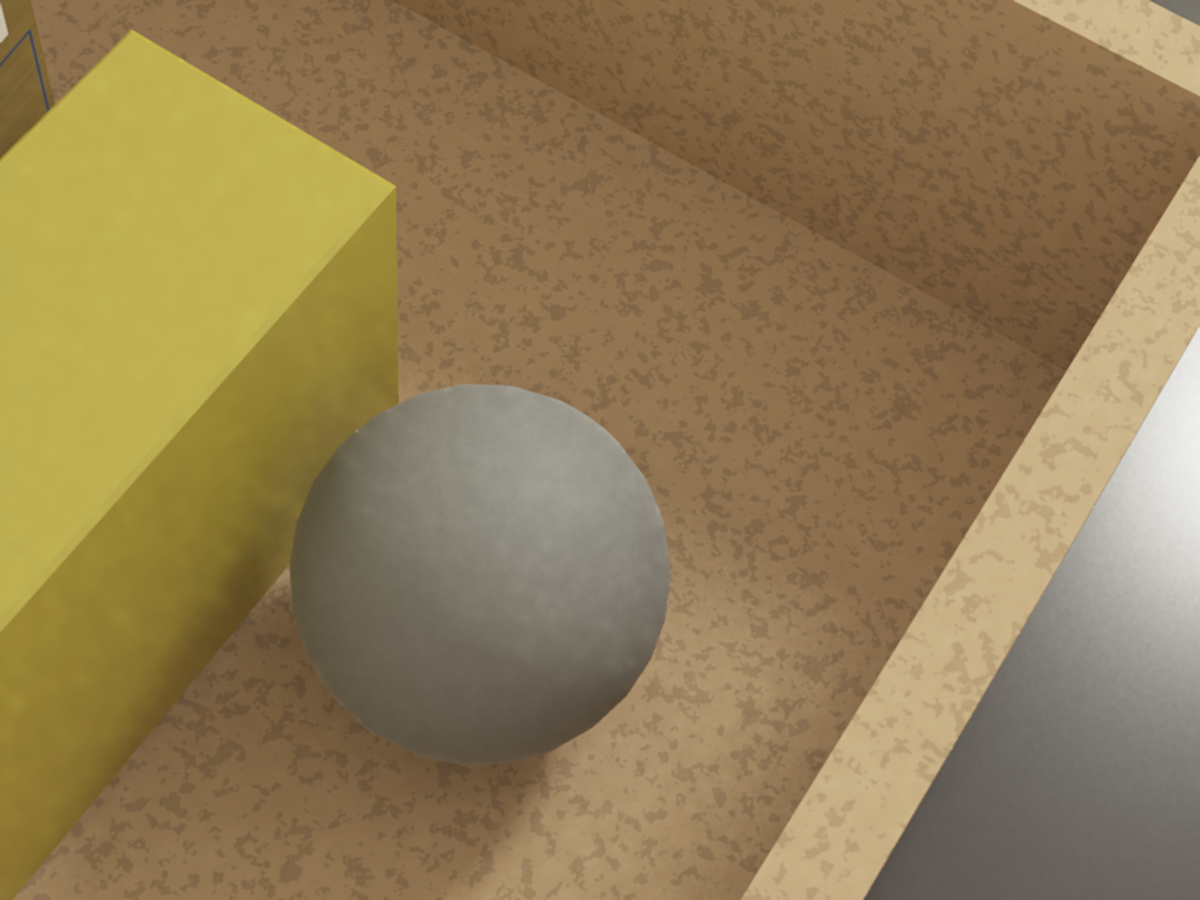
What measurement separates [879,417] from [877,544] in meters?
0.023

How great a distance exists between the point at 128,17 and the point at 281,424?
11.7 cm

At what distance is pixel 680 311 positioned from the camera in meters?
0.362

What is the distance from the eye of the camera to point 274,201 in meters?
0.286

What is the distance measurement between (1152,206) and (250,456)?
0.442 feet

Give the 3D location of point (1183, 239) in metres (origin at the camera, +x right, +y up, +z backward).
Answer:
(0.076, 0.027, -0.288)

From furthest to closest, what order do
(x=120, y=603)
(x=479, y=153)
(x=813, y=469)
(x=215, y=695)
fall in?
(x=479, y=153) > (x=813, y=469) > (x=215, y=695) > (x=120, y=603)

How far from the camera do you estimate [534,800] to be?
32.0 centimetres

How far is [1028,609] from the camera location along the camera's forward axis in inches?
10.23

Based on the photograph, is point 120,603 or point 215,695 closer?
point 120,603

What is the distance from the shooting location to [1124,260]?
334mm

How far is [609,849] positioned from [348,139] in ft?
0.432

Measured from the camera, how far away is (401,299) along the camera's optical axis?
1.179ft

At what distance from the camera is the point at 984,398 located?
14.11 inches

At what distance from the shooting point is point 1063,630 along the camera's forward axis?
0.344m

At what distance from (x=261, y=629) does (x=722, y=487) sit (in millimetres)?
75

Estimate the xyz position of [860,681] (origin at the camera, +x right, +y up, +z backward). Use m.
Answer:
(0.039, -0.035, -0.333)

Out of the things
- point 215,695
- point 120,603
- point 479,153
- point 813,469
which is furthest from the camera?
point 479,153

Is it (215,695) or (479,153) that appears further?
(479,153)

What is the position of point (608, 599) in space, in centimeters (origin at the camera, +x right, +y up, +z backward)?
(0.1, -2.0, -28.8)

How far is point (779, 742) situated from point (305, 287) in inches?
4.00

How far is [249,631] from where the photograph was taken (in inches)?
12.96
